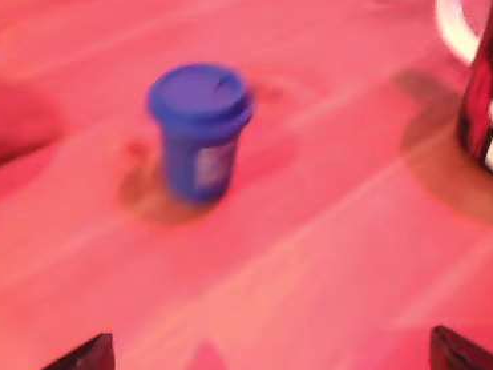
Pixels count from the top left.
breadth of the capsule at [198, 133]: 2.9 centimetres
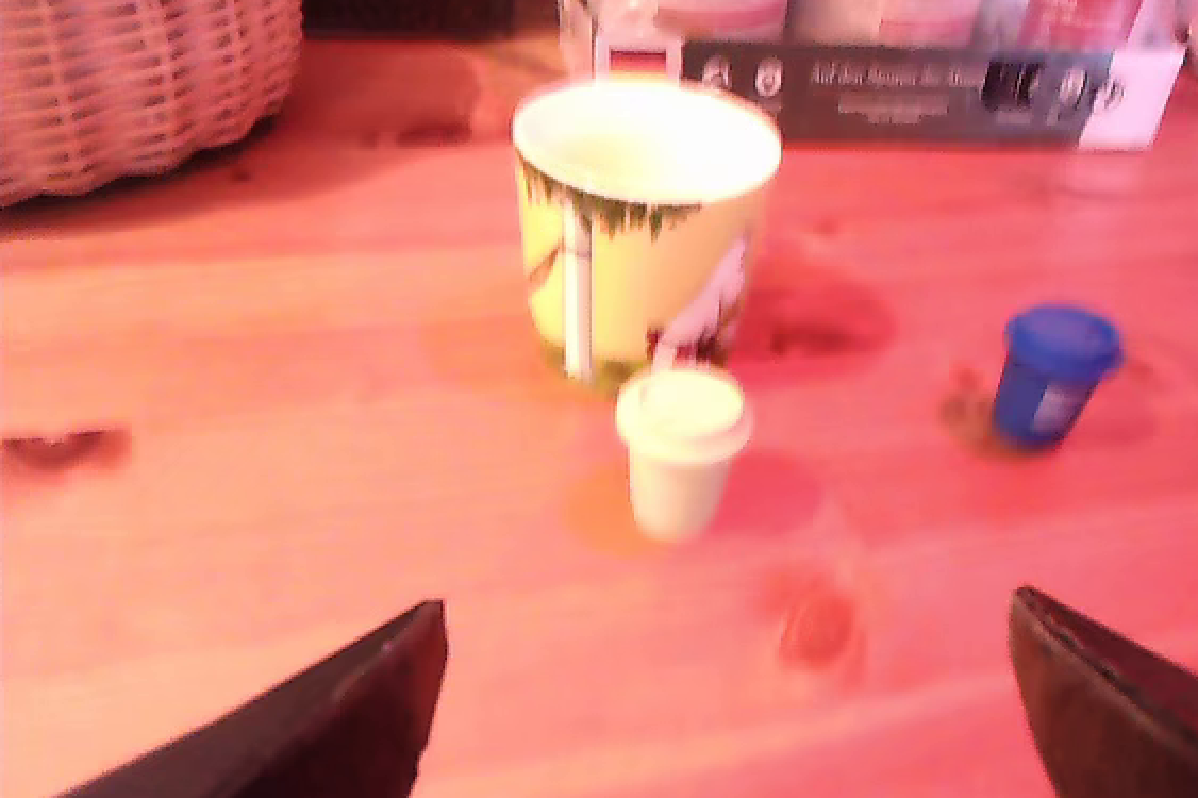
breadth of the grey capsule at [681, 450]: 3.2 centimetres
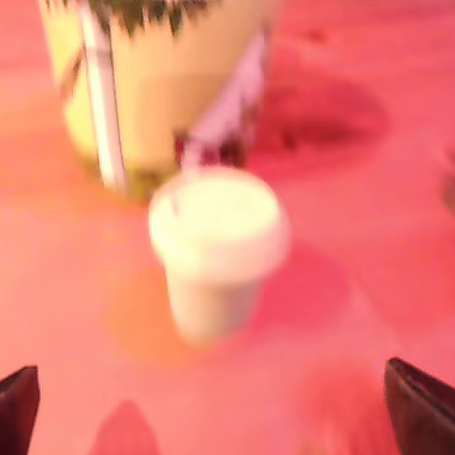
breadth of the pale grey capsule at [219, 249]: 3.5 centimetres
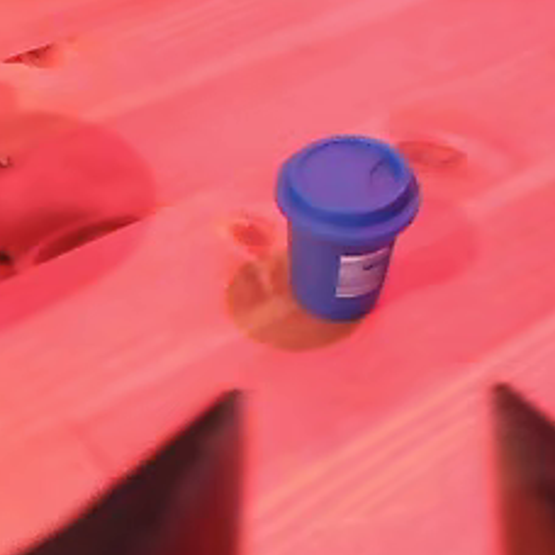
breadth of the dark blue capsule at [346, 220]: 3.1 centimetres
